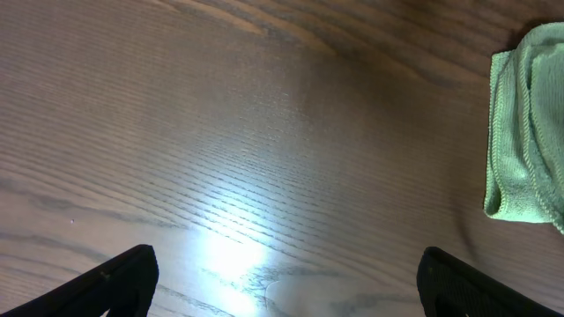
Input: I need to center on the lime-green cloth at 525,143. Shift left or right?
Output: right
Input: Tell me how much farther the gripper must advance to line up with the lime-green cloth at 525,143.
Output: ~13.4 centimetres
